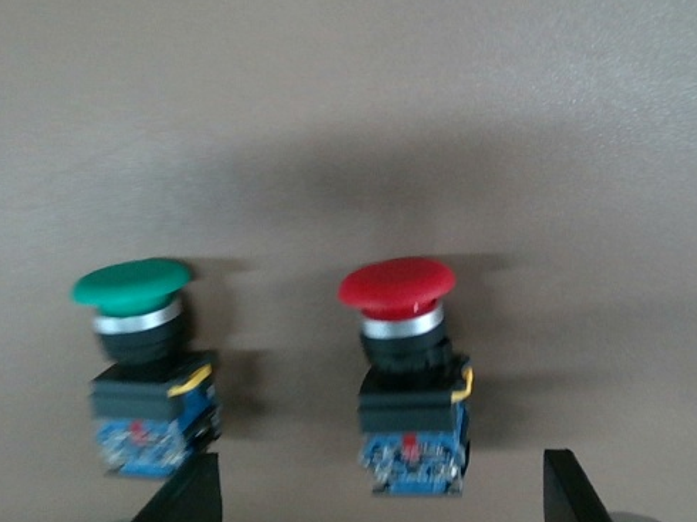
Reaching the red cap at (397, 288) means the fingers travel zero inches to the right, two inches up and one inch forward.
Aligning the claw with the green-capped button at (132, 288) in the gripper's own frame takes four inches to the left and two inches up.
The photo places the green-capped button at (132, 288) at a depth of eight inches.
